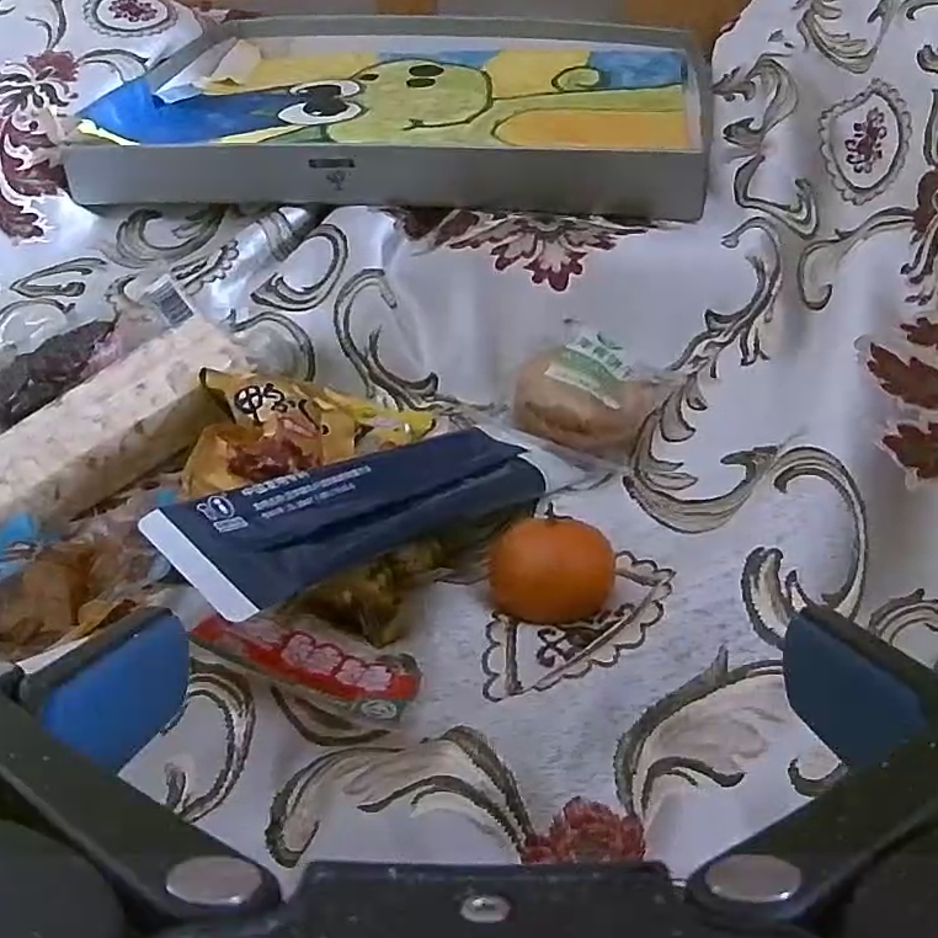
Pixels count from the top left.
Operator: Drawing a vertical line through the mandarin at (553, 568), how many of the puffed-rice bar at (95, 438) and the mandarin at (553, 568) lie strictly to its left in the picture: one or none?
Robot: one
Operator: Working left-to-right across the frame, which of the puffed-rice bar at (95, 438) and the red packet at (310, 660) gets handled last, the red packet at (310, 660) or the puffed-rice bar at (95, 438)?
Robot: the red packet
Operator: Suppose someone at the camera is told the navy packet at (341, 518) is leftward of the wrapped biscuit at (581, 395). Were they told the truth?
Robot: yes
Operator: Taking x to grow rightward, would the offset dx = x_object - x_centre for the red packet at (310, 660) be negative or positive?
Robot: negative
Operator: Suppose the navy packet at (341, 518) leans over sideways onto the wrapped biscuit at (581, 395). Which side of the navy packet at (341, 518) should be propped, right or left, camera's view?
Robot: right
